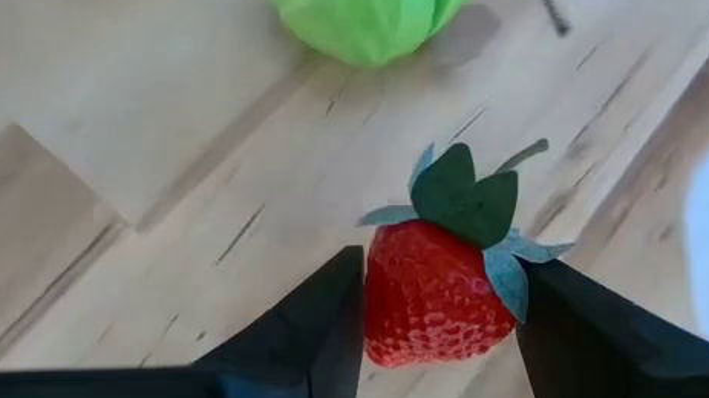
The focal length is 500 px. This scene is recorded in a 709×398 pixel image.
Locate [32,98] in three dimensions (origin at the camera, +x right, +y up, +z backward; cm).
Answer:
(-8.6, 2.7, -13.8)

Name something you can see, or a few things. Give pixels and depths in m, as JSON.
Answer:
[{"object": "strawberry", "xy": [429, 287], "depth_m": 0.094}]

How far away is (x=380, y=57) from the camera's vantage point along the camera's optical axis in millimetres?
123

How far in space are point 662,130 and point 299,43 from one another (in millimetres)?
121

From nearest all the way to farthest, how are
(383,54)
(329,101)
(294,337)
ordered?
(294,337) → (383,54) → (329,101)

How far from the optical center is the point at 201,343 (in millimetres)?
131

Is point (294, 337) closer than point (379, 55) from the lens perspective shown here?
Yes

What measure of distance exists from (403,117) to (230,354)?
97 millimetres

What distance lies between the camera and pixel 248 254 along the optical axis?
0.448ft

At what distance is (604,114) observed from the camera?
0.505 ft

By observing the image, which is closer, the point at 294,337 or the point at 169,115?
the point at 294,337

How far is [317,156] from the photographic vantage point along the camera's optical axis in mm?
142

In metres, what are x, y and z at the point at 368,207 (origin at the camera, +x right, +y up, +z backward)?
(0.004, -0.002, -0.140)

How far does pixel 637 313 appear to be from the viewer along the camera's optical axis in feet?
0.234

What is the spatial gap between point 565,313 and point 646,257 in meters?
0.094

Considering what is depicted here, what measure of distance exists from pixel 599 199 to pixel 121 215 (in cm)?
13.9

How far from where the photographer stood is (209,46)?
5.72 inches

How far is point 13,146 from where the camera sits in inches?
5.28
